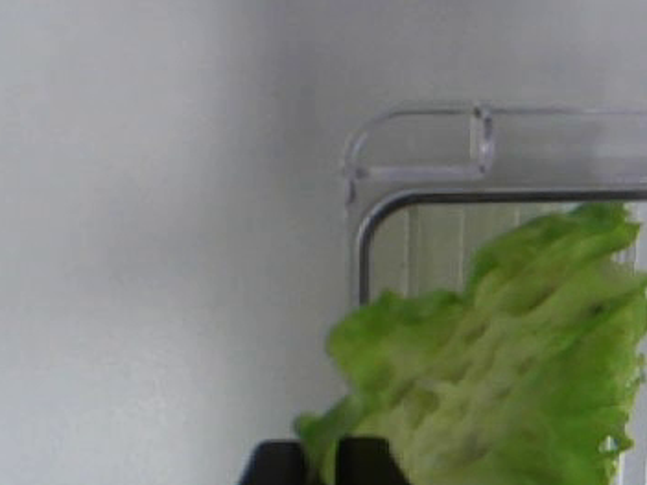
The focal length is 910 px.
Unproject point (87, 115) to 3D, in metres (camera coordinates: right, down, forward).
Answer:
(-0.045, -0.024, 0.175)

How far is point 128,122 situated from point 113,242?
0.078 feet

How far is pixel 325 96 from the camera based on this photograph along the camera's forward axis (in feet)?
0.58

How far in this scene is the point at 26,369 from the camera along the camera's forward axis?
183mm

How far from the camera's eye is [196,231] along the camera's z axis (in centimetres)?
18.1

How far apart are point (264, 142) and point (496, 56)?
0.05 metres

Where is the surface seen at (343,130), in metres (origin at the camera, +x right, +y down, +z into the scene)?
(0.004, -0.022, 0.180)

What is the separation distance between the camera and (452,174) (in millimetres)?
183

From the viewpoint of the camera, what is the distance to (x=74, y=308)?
0.596 ft

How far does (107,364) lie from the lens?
0.18 m

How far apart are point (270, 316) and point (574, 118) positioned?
73mm

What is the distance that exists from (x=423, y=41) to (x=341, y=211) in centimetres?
3.7

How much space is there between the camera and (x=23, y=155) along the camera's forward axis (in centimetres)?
17.5

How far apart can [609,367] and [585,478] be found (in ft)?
0.08

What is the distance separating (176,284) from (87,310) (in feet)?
0.06

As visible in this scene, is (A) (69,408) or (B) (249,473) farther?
(A) (69,408)

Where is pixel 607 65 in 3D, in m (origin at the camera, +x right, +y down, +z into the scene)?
(0.056, -0.035, 0.182)

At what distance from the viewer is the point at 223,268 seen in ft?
0.60

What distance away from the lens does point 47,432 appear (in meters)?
0.19
